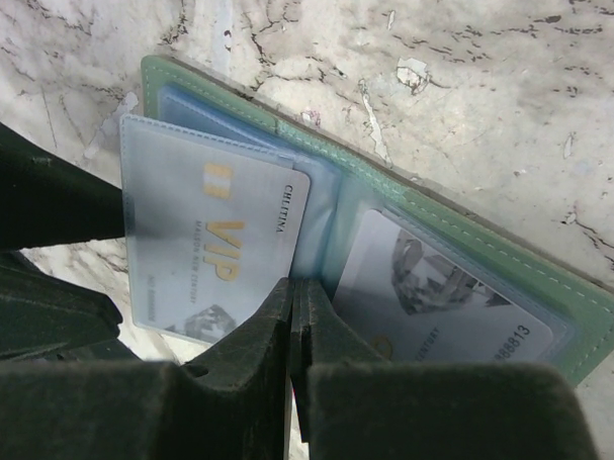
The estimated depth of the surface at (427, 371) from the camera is 33 millimeters.
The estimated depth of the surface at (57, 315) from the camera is 114 millimeters.
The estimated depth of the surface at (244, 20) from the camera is 128 millimeters.
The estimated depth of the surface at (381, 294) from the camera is 123 millimeters.
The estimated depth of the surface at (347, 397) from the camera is 32 millimeters.
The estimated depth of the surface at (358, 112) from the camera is 116 millimeters.
